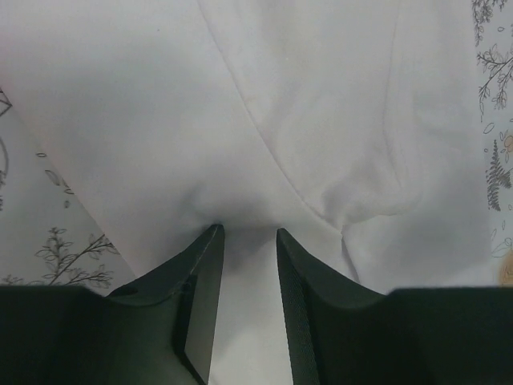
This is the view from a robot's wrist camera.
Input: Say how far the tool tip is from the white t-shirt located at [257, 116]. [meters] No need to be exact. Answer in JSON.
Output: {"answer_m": 0.05}
